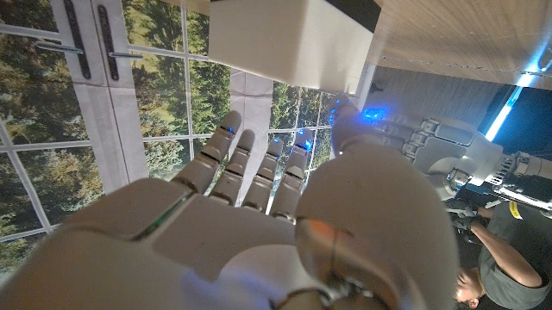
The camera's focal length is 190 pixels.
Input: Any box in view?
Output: Yes
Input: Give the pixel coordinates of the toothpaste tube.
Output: I can't answer that: there isn't a toothpaste tube in the photo.
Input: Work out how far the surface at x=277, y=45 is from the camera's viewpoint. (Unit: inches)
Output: It's about 6.2 inches away.
